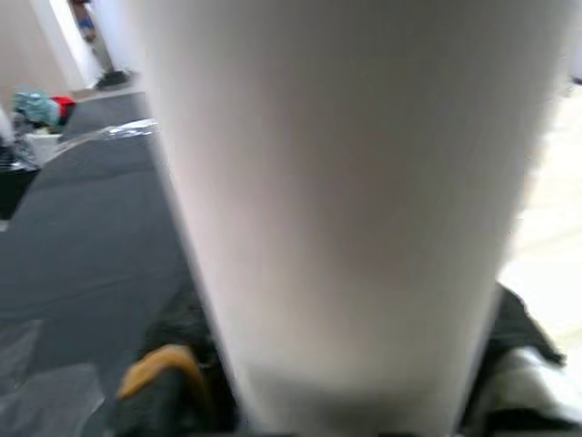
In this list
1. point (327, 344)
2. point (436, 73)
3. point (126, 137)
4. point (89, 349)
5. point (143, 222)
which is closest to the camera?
point (436, 73)

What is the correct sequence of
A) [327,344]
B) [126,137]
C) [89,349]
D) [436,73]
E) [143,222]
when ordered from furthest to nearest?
1. [126,137]
2. [143,222]
3. [89,349]
4. [327,344]
5. [436,73]

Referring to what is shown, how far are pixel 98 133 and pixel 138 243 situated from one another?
13.14 inches

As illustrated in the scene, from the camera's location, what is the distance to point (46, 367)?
0.836 feet

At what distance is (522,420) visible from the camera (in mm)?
61

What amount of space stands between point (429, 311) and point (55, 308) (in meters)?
0.331

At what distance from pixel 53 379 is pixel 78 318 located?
5.2cm

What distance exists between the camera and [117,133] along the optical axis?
1.943 ft

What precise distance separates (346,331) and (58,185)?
1.713ft

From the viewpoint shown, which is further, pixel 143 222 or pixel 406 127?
pixel 143 222

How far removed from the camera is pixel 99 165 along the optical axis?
50.9cm

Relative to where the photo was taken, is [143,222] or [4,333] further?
[143,222]

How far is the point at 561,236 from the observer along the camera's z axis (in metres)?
0.300

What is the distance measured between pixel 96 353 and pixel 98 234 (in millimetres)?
155

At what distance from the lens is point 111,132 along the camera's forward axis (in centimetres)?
60.2

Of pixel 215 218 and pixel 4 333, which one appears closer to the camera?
pixel 215 218

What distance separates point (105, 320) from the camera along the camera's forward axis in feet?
0.939

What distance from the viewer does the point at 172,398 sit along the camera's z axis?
6.2cm

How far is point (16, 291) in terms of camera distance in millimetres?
320

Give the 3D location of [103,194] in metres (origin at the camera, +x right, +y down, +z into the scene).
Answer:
(-0.231, -0.023, 0.446)

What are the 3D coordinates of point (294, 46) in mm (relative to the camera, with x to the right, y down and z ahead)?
(0, -19, 42)

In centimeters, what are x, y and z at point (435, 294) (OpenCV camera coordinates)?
(2.2, 1.3, 5.6)

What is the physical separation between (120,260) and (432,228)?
34.6cm
